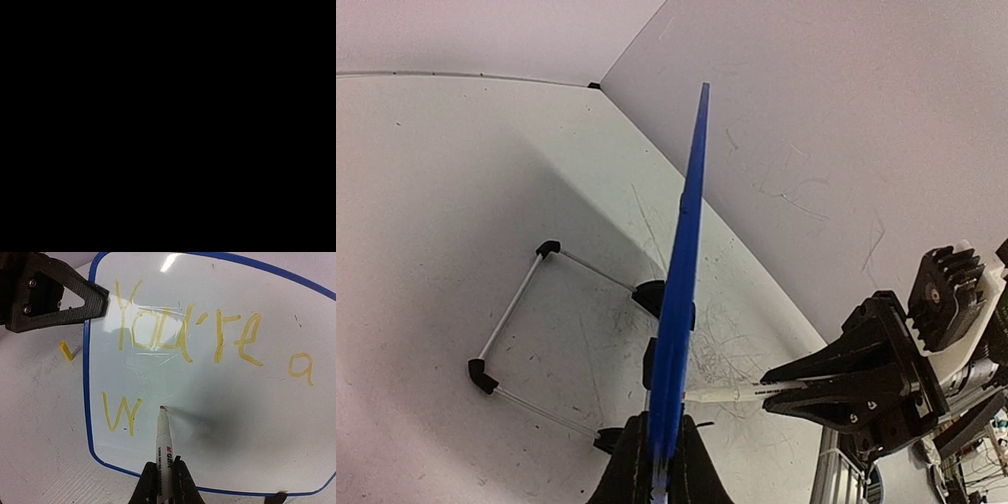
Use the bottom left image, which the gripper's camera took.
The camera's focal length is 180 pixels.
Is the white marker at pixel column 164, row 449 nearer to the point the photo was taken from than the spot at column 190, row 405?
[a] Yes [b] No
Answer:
a
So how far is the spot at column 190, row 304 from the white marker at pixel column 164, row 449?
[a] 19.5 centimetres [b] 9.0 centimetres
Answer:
b
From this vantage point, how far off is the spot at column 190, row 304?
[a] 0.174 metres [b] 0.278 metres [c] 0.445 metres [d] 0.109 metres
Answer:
d
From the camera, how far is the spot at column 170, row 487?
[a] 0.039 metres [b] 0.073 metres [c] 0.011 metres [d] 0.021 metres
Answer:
b
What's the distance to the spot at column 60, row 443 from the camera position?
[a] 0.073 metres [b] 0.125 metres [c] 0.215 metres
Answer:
c
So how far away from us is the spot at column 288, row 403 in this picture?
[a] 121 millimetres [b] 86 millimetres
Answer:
a
